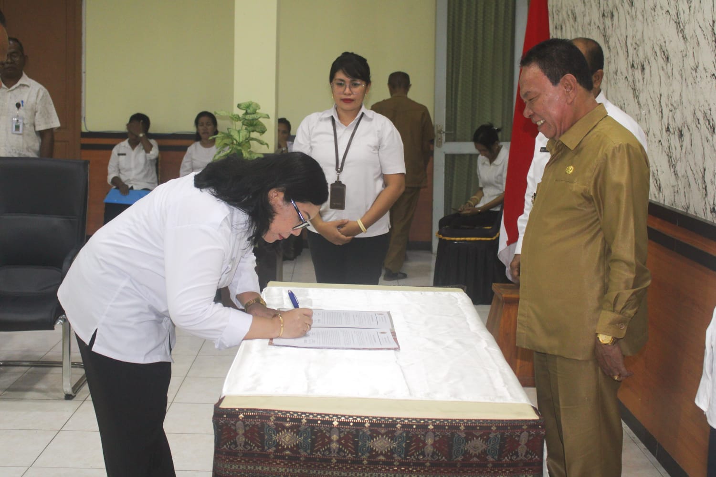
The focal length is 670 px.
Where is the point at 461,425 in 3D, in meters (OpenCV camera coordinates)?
(0.21, 0.38, 1.36)

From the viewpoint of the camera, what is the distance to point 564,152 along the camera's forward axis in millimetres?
1896

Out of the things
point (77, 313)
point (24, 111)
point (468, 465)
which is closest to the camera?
point (468, 465)

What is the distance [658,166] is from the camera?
2.67 meters

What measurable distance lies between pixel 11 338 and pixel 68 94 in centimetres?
379

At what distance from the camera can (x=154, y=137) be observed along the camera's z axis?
6801 millimetres

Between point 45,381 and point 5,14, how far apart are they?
4929mm

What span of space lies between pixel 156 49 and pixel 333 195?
15.3 ft

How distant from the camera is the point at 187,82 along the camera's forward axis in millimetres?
6809

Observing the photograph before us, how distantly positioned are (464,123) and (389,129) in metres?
3.61

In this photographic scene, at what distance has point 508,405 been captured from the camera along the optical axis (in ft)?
4.70

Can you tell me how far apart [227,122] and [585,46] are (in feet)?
16.2

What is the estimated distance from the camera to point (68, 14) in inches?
265

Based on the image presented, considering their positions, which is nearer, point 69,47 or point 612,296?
point 612,296

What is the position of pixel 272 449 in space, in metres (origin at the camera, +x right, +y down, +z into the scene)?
(-0.17, 0.43, 1.37)

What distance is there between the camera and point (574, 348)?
6.08 feet

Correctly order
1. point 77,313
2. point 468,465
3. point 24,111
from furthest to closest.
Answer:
point 24,111
point 77,313
point 468,465

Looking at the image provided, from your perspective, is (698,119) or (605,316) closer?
(605,316)

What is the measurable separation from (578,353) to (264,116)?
2.74m

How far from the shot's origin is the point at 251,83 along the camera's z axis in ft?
14.1

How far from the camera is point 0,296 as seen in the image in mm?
3008

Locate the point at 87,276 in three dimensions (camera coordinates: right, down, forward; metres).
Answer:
(-0.65, 0.09, 1.62)

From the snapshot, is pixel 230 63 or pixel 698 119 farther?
pixel 230 63
